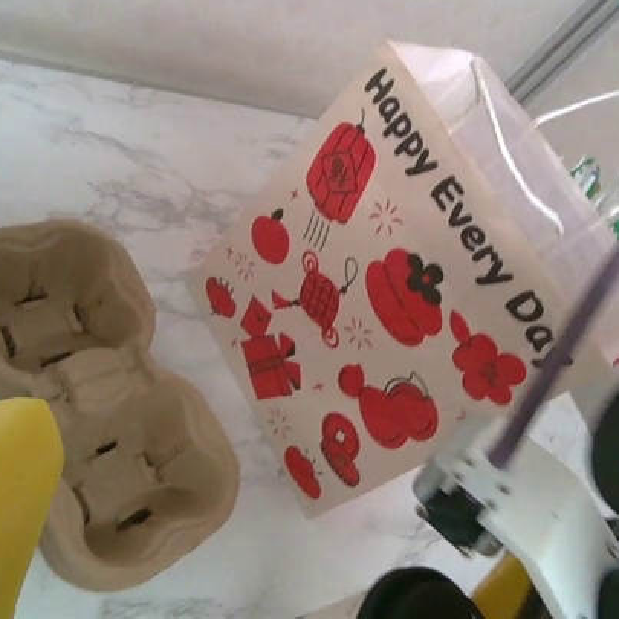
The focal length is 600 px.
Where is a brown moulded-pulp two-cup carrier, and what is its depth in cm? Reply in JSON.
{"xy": [48, 314], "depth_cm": 38.4}
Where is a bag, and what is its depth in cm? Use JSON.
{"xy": [392, 306], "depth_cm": 35.2}
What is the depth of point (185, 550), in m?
0.316
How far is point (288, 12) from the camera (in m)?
0.612
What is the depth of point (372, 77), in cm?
33.9
